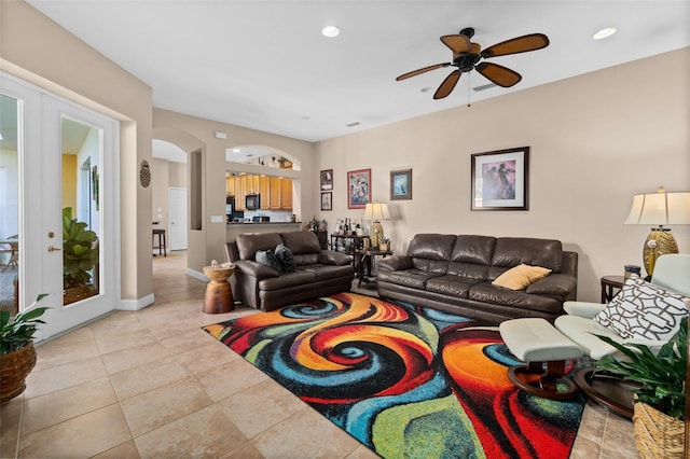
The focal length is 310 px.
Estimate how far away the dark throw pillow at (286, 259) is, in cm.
427.3
